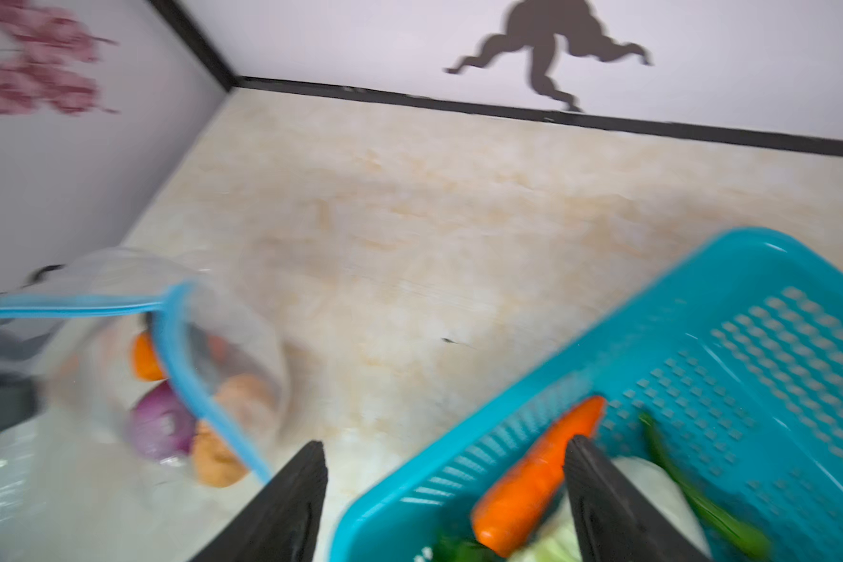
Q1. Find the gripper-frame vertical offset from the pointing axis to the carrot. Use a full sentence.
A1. In the wrist camera image, the vertical offset of the carrot from the gripper's pointing line is 6.2 inches down.

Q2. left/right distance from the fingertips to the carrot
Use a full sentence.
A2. The left-right offset of the carrot with respect to the end effector is 2.9 inches to the right.

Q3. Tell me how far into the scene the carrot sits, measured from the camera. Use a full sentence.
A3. Measured from the camera, the carrot is 9.8 inches away.

